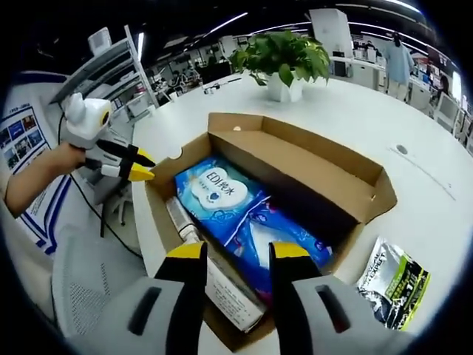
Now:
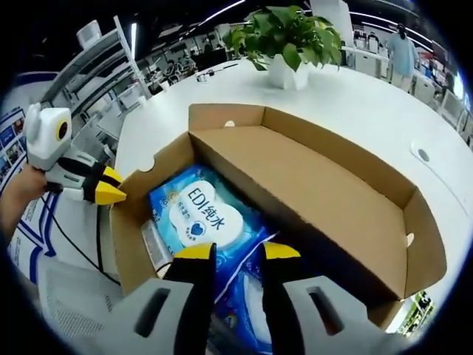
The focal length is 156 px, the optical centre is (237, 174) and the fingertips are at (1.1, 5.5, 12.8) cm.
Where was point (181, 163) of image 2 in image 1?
[200, 156]
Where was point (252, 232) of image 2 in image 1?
[254, 197]
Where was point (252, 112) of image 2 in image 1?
[254, 120]
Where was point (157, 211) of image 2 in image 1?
[180, 189]
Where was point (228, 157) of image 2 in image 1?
[238, 146]
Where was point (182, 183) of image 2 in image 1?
[201, 169]
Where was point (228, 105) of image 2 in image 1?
[236, 115]
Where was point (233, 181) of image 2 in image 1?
[241, 165]
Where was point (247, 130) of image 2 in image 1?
[250, 133]
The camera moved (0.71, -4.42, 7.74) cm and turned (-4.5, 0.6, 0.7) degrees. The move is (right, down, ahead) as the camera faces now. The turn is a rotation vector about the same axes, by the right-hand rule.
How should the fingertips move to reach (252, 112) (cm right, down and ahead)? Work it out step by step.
Match in image 1: (254, 120)
Lens distortion: small
With the camera's turn undone = (254, 120) rotated by (4.5, -0.6, -0.7) degrees = (252, 106)
Parallax in y = 106 - 112 = -6 px, too small to triangulate
Depth ~ 26.6 cm
Right of the camera ~ 2.8 cm
Down from the camera ~ -11.4 cm
Offset = (right, down, depth) - fingertips = (2.8, -11.4, 26.6) - (1.1, 5.5, 12.8) = (1.7, -16.9, 13.8) cm
Between the fingers? no
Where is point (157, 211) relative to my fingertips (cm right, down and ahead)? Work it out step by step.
Match in image 1: (180, 189)
Lens distortion: too large to triangulate
Depth ~ 19.9 cm
Right of the camera ~ -11.5 cm
Down from the camera ~ 5.2 cm
Offset = (right, down, depth) - fingertips = (-11.5, 5.2, 19.9) - (1.1, 5.5, 12.8) = (-12.6, -0.3, 7.1) cm
Between the fingers? no
